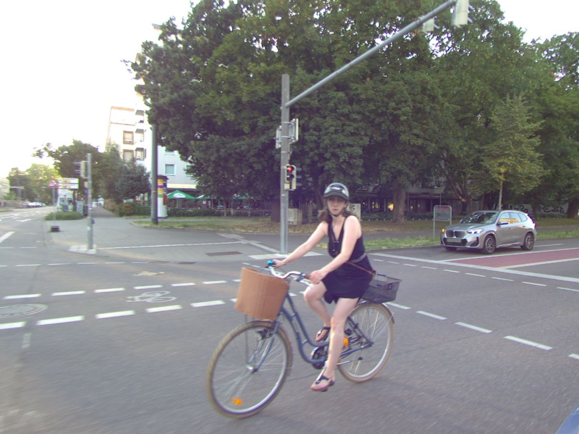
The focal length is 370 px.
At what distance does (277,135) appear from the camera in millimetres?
15251

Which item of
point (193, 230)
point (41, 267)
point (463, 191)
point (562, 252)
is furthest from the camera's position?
point (463, 191)

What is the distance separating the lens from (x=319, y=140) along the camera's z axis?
17247 mm

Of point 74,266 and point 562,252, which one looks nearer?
point 74,266

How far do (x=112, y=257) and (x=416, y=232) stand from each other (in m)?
16.2

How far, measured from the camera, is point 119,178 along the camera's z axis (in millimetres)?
46762

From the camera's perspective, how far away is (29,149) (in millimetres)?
41873

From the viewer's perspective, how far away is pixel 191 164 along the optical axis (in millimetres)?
25874

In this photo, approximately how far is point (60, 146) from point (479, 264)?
143ft

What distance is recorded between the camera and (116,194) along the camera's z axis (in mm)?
47514

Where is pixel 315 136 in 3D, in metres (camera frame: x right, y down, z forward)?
(1.19, -3.55, 17.00)

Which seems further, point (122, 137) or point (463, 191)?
point (122, 137)

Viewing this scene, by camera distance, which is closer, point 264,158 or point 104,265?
point 104,265

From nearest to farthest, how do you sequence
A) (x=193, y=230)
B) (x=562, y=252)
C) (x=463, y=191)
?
(x=562, y=252) < (x=193, y=230) < (x=463, y=191)

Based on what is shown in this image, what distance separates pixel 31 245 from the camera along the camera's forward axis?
48.9 feet

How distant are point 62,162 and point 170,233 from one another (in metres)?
32.4

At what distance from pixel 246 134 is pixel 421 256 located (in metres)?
10.3

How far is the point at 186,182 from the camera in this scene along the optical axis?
172 ft

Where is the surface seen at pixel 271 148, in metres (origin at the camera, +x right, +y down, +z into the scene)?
(-0.86, -3.25, 18.38)

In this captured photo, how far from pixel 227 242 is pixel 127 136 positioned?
63.2 m

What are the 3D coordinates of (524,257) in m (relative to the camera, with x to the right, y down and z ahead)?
(7.57, 1.25, 11.93)

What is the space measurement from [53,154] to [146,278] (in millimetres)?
39471

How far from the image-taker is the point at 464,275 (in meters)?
8.75
